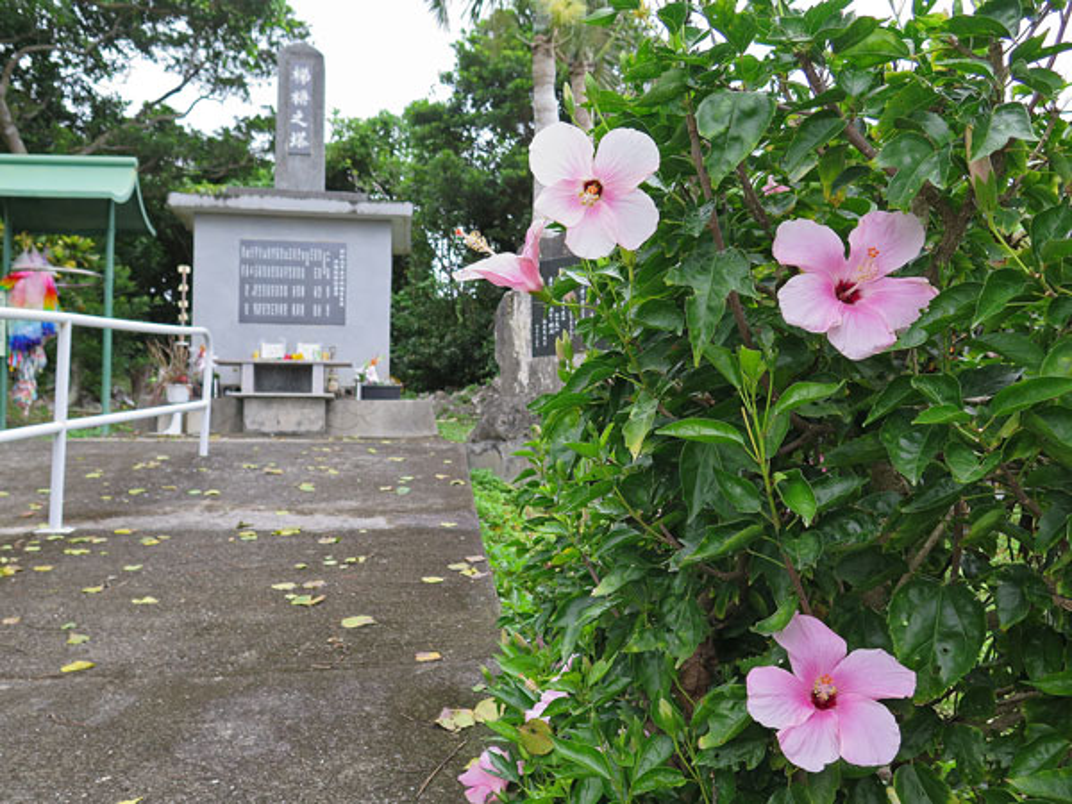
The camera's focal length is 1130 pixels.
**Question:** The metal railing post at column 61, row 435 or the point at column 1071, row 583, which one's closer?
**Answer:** The point at column 1071, row 583.

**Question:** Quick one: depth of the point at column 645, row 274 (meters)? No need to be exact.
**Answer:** 3.2m.

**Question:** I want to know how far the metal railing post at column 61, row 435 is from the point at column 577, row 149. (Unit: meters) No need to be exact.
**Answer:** 3.0m.

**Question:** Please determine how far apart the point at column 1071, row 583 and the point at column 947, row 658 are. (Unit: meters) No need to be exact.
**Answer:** 0.4m.

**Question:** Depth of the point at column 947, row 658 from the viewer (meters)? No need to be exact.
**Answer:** 3.0m.

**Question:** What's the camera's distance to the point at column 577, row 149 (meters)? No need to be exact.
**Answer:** 3.1m.

